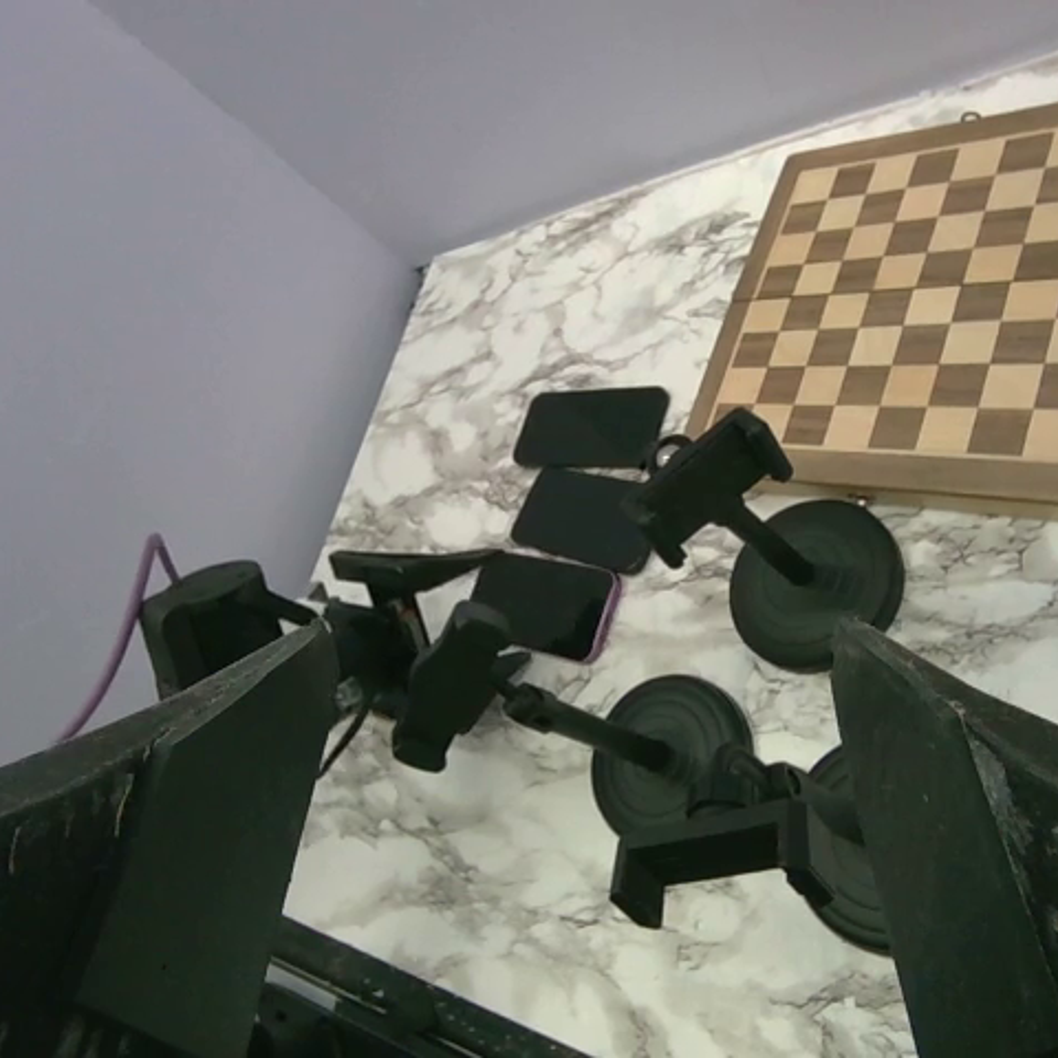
Question: is the purple phone at (558, 605) over 10 centimetres wide
1: No
2: Yes
Answer: 1: No

Question: If you measured from the camera, would the purple phone at (558, 605) or the wooden chessboard at (946, 320) be closer?
1: the wooden chessboard
2: the purple phone
Answer: 1: the wooden chessboard

